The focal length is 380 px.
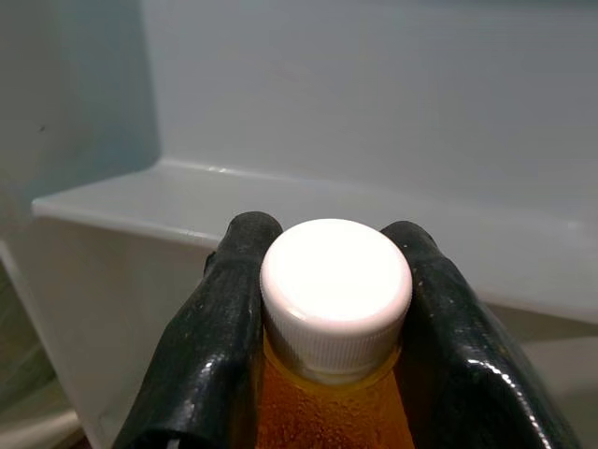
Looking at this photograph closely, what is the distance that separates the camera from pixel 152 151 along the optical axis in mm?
247

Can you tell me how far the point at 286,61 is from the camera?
20.0 cm

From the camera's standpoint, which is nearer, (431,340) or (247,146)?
(431,340)

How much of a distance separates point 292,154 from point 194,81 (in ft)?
0.233

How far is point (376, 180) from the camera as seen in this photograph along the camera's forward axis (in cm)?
21.6

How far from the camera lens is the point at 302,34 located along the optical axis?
0.191 meters

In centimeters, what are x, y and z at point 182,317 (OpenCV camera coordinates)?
(-1.8, 1.5, 6.1)

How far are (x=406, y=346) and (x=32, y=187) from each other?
232 millimetres

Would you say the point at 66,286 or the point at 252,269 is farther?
the point at 66,286

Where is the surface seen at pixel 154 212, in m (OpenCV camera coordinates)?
(-0.078, -0.005, 0.208)

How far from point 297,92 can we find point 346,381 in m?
0.169

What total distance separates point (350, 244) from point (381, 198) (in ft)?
0.496

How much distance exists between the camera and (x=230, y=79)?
8.42 inches

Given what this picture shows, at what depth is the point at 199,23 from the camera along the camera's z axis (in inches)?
8.03

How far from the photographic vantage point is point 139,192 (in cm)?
22.3

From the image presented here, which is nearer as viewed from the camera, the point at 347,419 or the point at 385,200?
the point at 347,419

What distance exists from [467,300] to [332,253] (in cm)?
2.4

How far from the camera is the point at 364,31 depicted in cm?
18.2

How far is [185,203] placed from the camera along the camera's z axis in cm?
21.4

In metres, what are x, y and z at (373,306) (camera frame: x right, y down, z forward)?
(0.013, 0.014, 0.062)

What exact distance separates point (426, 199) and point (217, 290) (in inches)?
6.78

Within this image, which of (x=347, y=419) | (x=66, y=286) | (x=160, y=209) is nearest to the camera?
(x=347, y=419)

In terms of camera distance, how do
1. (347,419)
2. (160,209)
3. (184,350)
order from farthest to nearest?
(160,209)
(347,419)
(184,350)
